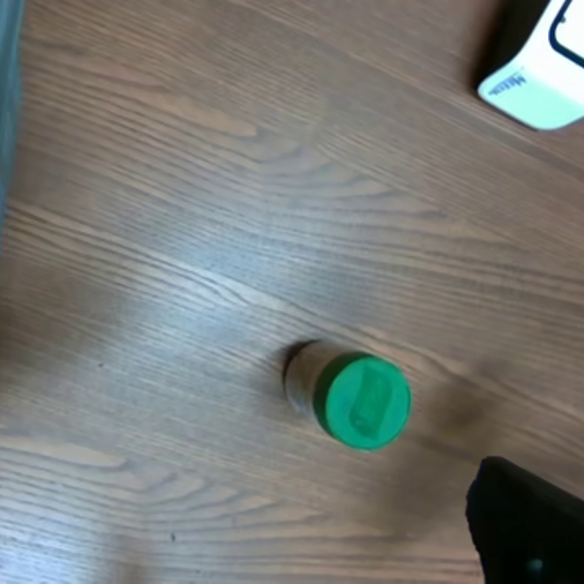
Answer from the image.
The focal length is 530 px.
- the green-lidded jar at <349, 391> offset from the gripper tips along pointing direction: 22 cm
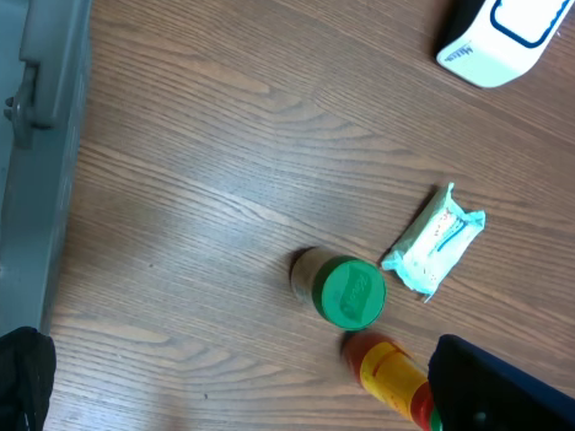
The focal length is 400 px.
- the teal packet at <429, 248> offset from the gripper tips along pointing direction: 31 cm
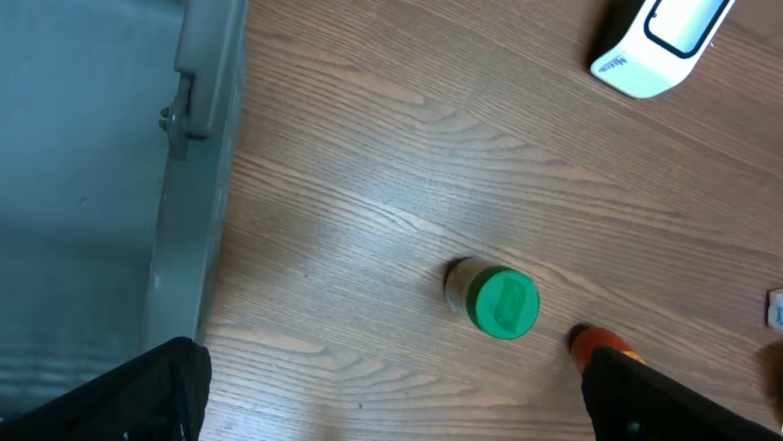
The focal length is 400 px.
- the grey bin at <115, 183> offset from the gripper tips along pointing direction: 27 cm
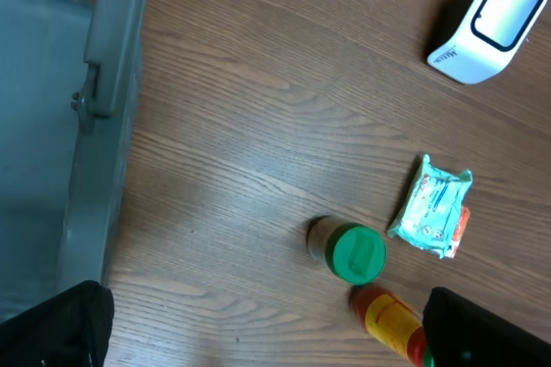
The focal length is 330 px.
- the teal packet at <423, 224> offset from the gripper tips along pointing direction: 30 cm
